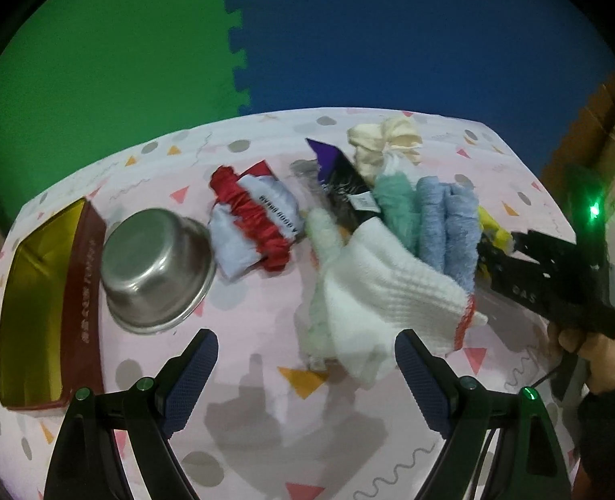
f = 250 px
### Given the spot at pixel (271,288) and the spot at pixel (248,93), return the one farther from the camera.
The spot at pixel (248,93)

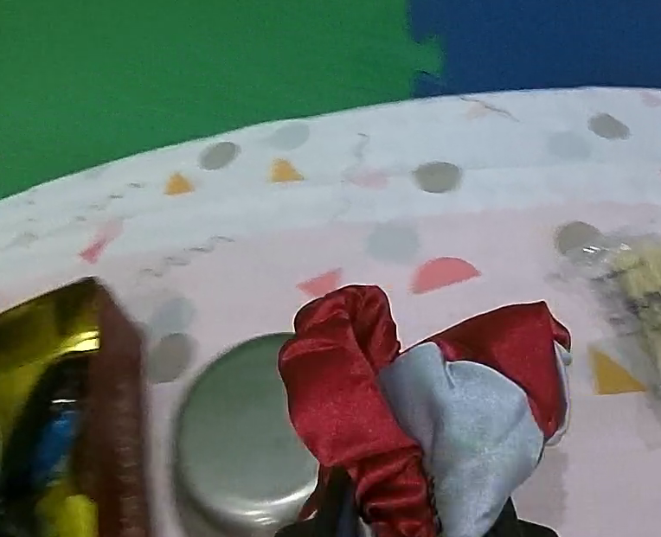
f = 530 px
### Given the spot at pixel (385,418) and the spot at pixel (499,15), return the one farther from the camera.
The spot at pixel (499,15)

